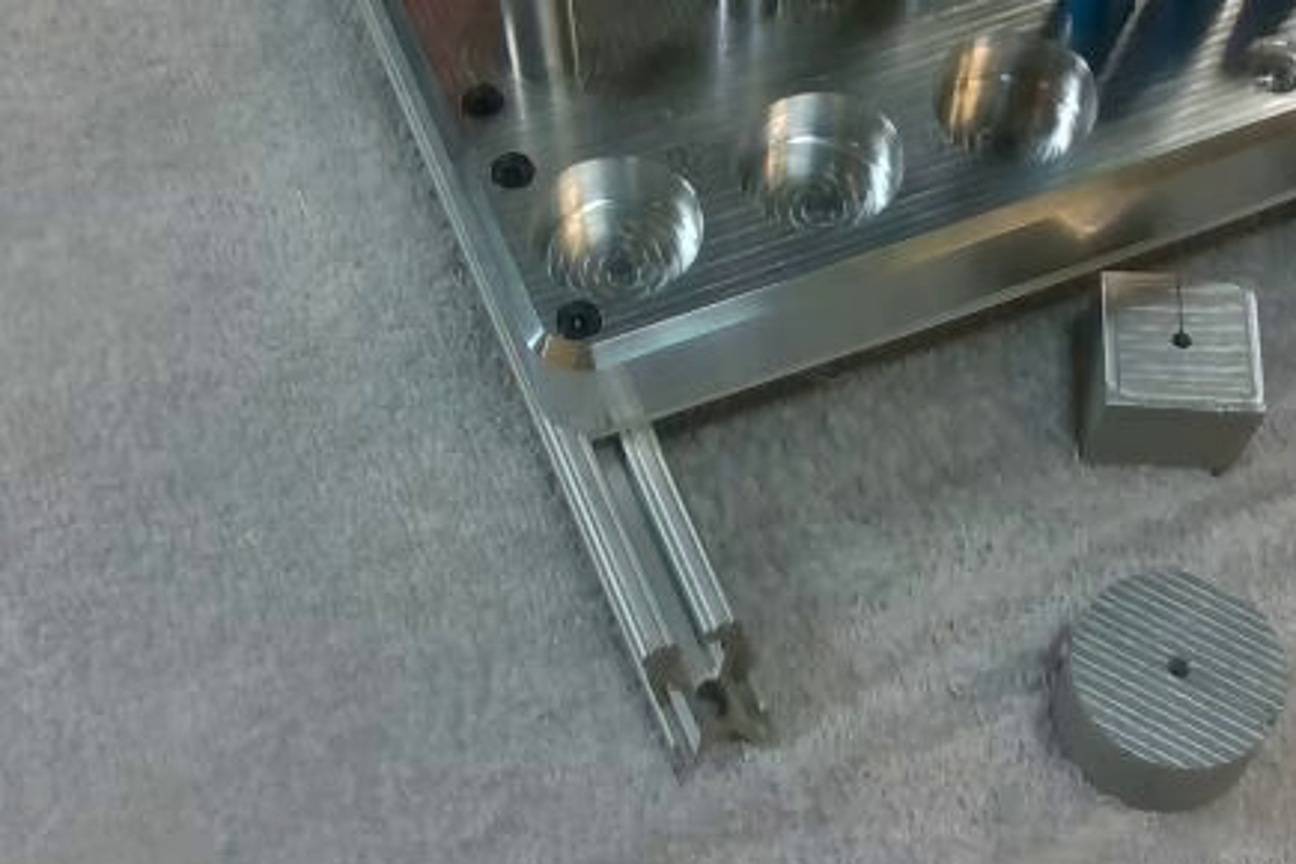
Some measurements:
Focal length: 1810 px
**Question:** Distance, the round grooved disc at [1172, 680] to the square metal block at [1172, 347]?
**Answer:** ~8.9 cm.

